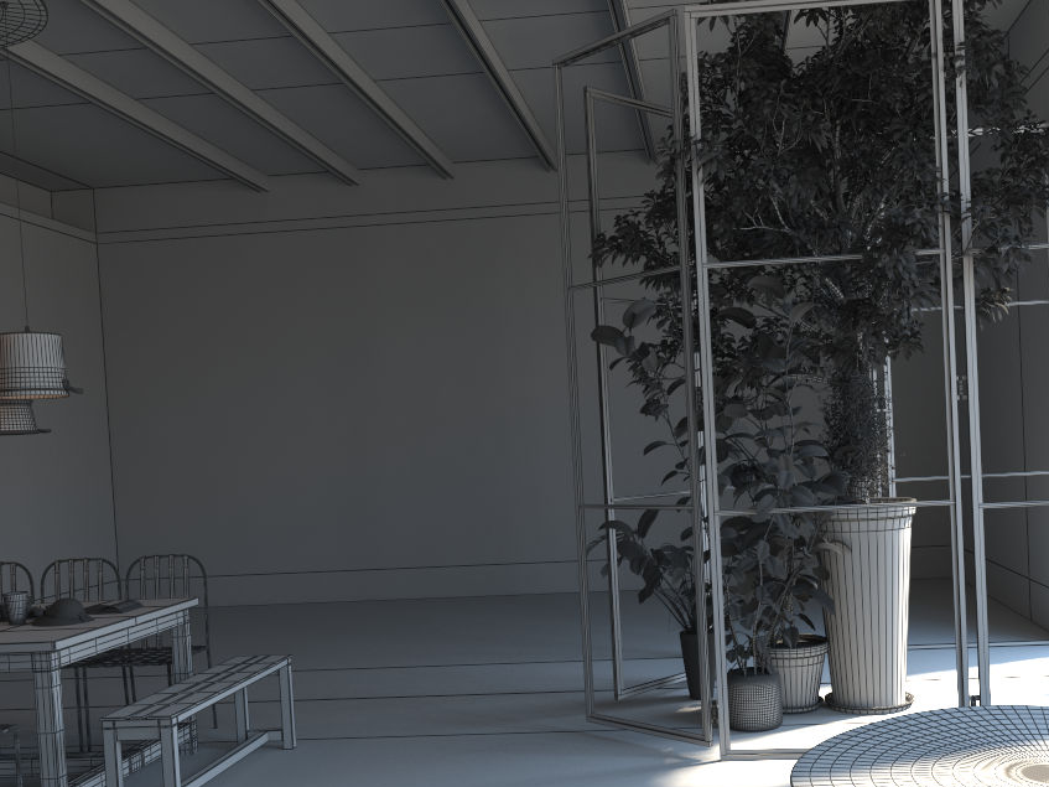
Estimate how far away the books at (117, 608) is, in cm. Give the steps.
Endpoints: (85, 611), (142, 603)
Real span ≈ 27.5 cm
Apparent span = √((142 - 85)² + (611 - 603)²) = 58 px
Focal length ≈ 1100 px
Depth = focal length · real span / apparent span = 1100 · 27.5 / 58 = 521.6 cm
